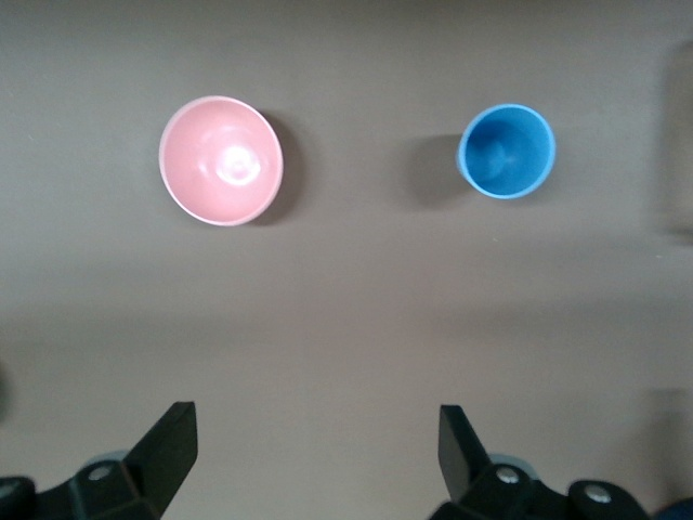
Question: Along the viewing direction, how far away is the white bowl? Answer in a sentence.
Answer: I can't answer that: there isn't a white bowl in the photo.

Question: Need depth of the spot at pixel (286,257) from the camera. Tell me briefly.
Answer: Depth: 51.9 cm.

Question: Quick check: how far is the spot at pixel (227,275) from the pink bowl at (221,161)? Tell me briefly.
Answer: Approximately 14.0 cm.

